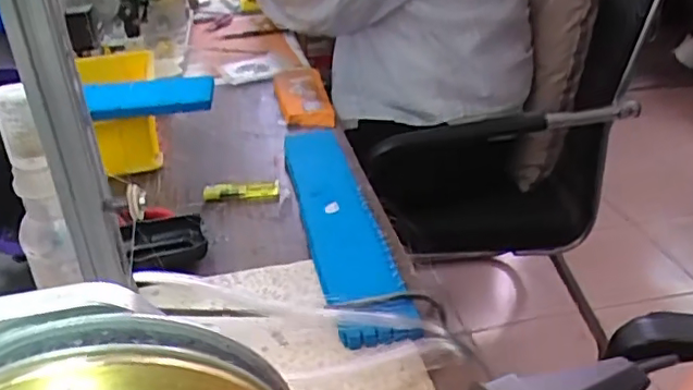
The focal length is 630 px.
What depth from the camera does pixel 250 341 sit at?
46.4cm

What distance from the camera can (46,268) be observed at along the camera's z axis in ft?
1.35

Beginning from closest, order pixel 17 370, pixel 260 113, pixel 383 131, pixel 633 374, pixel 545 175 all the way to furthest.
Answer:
pixel 17 370
pixel 633 374
pixel 260 113
pixel 383 131
pixel 545 175

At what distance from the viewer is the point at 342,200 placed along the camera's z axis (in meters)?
0.59

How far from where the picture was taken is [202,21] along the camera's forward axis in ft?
3.44

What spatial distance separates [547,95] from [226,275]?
667 millimetres

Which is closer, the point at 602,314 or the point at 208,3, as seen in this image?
the point at 208,3

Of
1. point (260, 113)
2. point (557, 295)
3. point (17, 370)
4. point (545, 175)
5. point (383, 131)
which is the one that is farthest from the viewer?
point (557, 295)

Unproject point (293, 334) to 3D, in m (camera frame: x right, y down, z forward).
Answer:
(-0.039, 0.103, 0.464)

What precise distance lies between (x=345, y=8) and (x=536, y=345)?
0.94 meters

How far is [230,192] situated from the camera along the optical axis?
634mm

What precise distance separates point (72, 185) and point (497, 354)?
49.08 inches

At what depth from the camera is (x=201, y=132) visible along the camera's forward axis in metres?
0.74

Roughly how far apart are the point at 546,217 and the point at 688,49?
65.32 inches

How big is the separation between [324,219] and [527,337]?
1001 millimetres

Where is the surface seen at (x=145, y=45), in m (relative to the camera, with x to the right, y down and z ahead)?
(-0.283, -0.210, 0.873)

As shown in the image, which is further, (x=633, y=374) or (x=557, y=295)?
(x=557, y=295)

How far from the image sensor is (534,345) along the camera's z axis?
4.723 feet

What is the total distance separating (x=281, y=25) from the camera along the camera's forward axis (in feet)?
3.44

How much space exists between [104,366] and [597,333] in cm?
116.4

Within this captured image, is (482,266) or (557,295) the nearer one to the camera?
(557,295)

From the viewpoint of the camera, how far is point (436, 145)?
89.8 centimetres

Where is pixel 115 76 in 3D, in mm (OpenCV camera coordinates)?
(-290, -148, 779)
